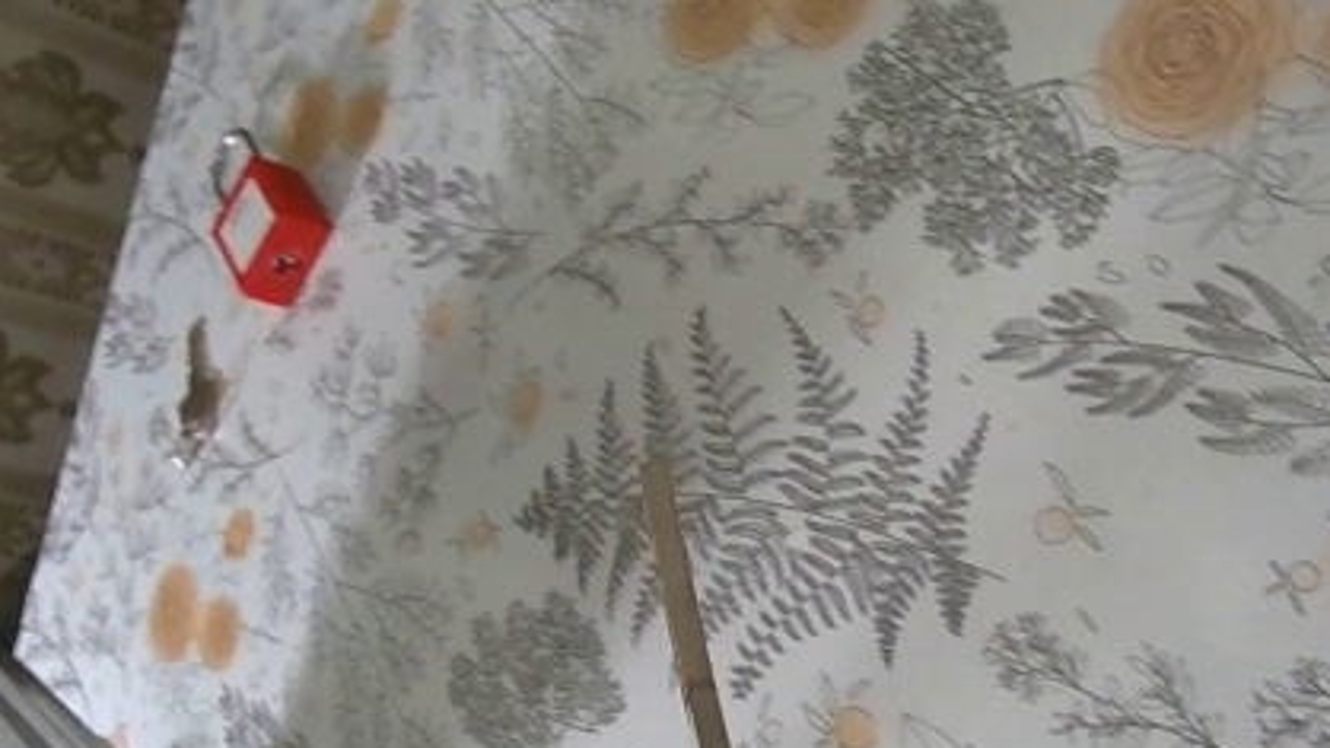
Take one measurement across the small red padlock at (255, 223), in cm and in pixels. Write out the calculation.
Physical span ≈ 4.4 cm
Opposite edges: (226, 262), (295, 171)
Span in the image = √((295 − 226)² + (262 − 171)²) = 114 px
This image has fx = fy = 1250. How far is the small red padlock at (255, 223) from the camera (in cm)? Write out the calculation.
Depth = focal length × physical span / span in the image = 1250 × 4.4 / 114 = 48.2 cm
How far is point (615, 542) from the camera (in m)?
0.346
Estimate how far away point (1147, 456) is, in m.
0.253
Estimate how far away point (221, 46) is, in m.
0.549
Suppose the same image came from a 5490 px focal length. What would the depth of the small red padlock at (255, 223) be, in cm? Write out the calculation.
Depth = focal length × physical span / span in the image = 5490 × 4.4 / 114 = 211.9 cm
